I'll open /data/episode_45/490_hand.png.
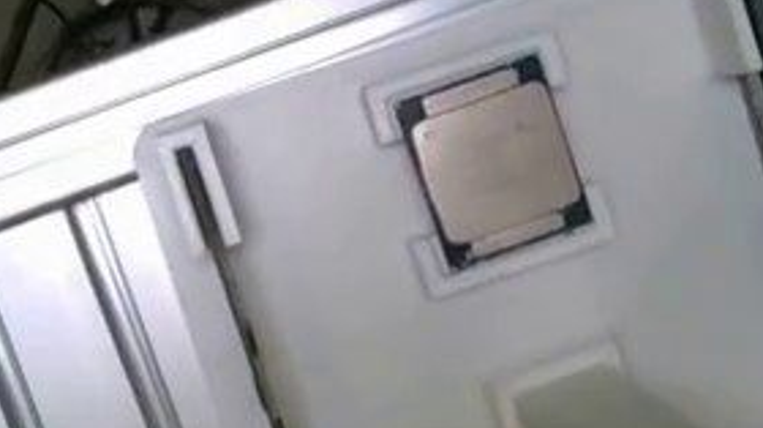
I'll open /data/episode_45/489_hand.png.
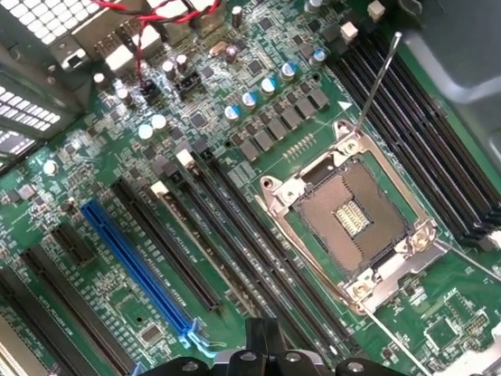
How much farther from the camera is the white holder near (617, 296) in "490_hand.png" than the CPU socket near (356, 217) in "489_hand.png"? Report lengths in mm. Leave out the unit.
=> 106
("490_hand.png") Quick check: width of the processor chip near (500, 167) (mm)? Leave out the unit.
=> 44
